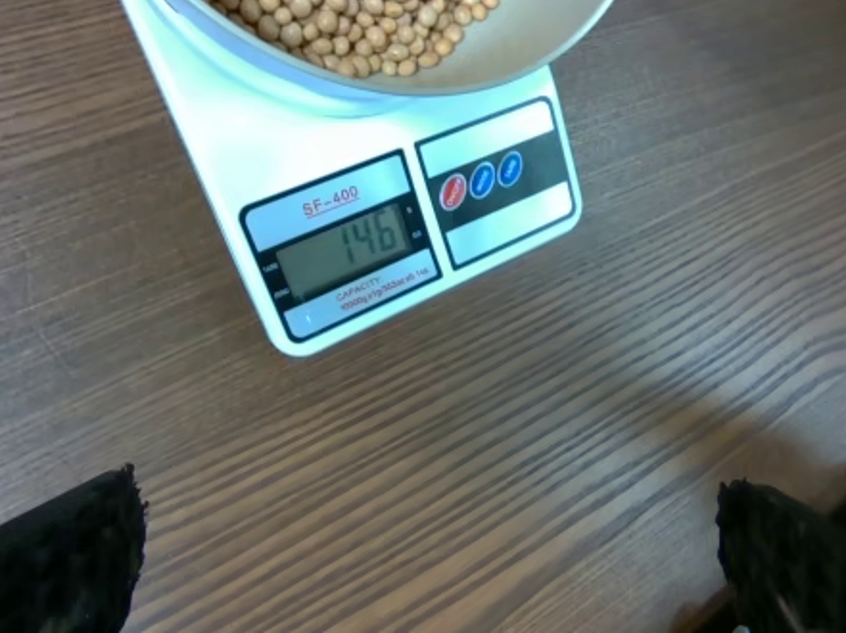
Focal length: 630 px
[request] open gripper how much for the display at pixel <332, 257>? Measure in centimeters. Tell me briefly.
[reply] Edge to edge, the display at pixel <332, 257> spans 2.2 centimeters.
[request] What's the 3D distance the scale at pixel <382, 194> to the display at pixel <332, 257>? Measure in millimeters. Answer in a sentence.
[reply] The distance of the scale at pixel <382, 194> from the display at pixel <332, 257> is about 31 millimeters.
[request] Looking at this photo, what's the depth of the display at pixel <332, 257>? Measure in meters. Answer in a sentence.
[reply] Relative to the camera, the display at pixel <332, 257> sits at a depth of 0.239 meters.
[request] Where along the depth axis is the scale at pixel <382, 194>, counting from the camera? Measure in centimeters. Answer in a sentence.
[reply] The z-distance from the camera to the scale at pixel <382, 194> is 24.3 centimeters.
